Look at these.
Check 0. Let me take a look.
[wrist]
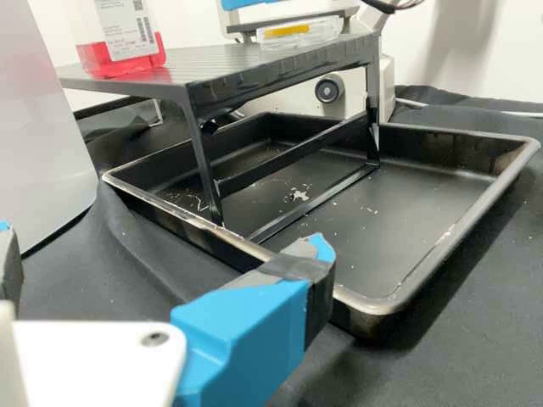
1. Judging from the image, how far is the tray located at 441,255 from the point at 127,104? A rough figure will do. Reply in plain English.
Straight-line distance, the tray located at 441,255 to the point at 127,104: 72cm.
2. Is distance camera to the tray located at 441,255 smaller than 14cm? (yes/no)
No.
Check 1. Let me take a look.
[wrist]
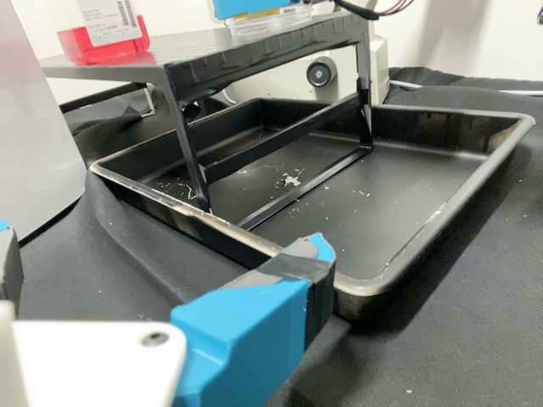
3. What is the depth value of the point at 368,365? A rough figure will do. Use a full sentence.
The depth at the point at 368,365 is 21cm.
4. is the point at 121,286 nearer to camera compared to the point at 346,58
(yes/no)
Yes.
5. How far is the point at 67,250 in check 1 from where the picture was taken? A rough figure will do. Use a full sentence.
The estimated depth of the point at 67,250 in check 1 from the camera is 37cm.
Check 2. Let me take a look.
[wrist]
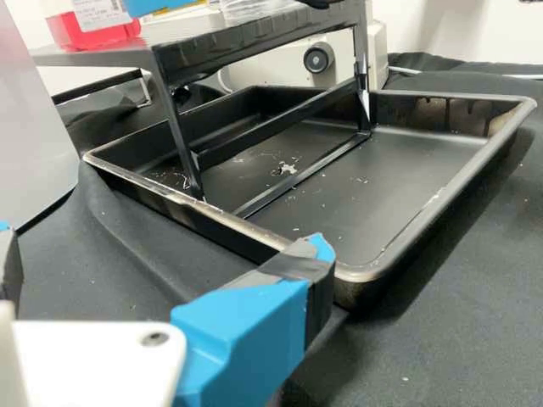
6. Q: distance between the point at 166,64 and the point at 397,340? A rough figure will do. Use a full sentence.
Measured point to point, the point at 166,64 and the point at 397,340 are 22cm apart.
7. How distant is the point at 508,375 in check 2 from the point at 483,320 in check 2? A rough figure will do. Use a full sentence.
Taking depth into account, the point at 483,320 in check 2 and the point at 508,375 in check 2 are 3cm apart.
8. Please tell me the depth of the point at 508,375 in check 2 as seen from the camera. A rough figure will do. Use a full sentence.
The camera is separated from the point at 508,375 in check 2 by 18cm.
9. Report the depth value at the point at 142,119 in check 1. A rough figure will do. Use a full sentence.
The range from the camera to the point at 142,119 in check 1 is 79cm.
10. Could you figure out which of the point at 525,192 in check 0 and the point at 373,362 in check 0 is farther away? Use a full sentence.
As for the point at 525,192 in check 0 and the point at 373,362 in check 0, the farther away is the point at 525,192 in check 0.
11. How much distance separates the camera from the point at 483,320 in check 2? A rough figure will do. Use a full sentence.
In camera coordinates, the point at 483,320 in check 2 has a depth of 21cm.
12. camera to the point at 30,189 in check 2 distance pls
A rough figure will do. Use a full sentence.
Along the camera's viewing axis, the point at 30,189 in check 2 is 40cm out.
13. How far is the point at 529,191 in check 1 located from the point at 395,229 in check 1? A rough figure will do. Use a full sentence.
The Euclidean distance from the point at 529,191 in check 1 to the point at 395,229 in check 1 measures 12cm.
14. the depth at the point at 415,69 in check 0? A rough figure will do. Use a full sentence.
Looking through the camera, the point at 415,69 in check 0 is about 69cm away.
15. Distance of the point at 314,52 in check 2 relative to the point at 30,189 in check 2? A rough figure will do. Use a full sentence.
As the crow flies, the point at 30,189 in check 2 to the point at 314,52 in check 2 is 40cm.
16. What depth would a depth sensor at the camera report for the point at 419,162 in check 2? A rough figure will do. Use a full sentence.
The point at 419,162 in check 2 has a depth from the camera of 37cm.
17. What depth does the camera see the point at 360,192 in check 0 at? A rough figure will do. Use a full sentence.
The camera is separated from the point at 360,192 in check 0 by 41cm.
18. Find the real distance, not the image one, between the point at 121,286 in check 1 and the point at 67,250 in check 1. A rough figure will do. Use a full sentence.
The straight-line distance between the point at 121,286 in check 1 and the point at 67,250 in check 1 is 10cm.
